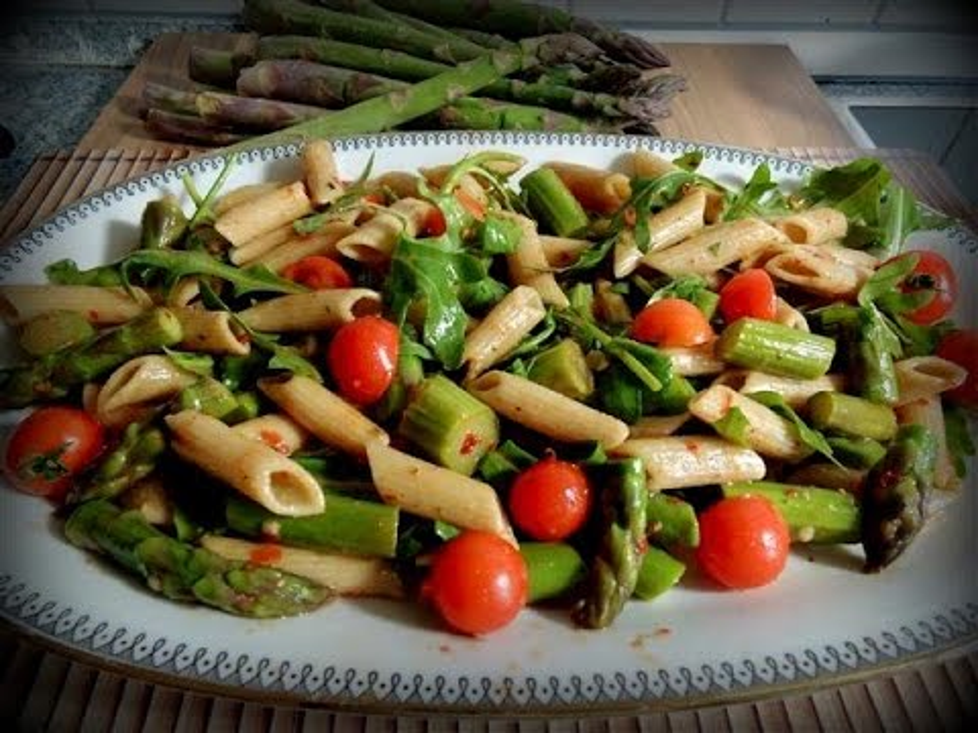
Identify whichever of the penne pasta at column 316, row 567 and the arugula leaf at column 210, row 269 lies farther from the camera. The arugula leaf
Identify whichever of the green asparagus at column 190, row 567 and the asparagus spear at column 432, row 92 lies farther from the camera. The asparagus spear
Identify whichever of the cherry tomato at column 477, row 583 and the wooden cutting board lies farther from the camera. The wooden cutting board
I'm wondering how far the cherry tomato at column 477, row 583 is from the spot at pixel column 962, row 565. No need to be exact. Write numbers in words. One hundred thirty-nine millimetres
